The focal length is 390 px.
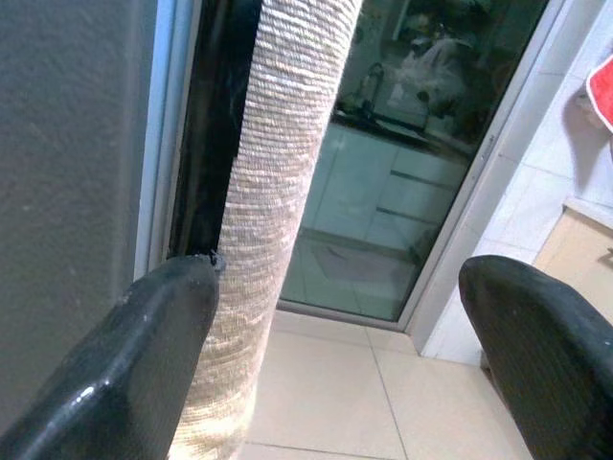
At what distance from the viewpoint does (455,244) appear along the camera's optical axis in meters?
1.23

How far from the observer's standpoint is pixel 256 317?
0.12 meters

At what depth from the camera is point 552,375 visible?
6.6cm

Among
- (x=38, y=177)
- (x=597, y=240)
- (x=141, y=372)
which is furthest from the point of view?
(x=597, y=240)

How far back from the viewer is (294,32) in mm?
81

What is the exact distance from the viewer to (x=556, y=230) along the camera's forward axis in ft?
3.76

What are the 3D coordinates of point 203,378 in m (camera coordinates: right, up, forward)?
(-0.032, -0.043, 0.114)

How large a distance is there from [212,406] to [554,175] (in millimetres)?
1193

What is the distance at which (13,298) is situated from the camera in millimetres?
105

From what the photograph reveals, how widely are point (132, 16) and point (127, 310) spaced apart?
6.0 cm

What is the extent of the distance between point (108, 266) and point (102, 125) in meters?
0.04

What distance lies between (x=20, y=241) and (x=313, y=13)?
8.7cm

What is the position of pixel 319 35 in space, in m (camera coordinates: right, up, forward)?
(0.002, 0.043, 0.085)

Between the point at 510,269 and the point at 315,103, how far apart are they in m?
0.06

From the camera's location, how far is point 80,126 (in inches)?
3.22

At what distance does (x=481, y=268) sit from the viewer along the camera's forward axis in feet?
0.31

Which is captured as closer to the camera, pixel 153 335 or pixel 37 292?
pixel 153 335

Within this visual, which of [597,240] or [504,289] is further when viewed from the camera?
[597,240]

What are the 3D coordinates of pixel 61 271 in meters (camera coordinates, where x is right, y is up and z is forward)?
(-0.062, -0.010, 0.095)

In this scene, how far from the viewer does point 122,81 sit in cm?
8.1

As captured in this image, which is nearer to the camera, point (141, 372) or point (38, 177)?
point (141, 372)

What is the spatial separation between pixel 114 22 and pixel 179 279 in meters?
0.05

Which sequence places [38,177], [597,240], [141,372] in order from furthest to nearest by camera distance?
1. [597,240]
2. [38,177]
3. [141,372]
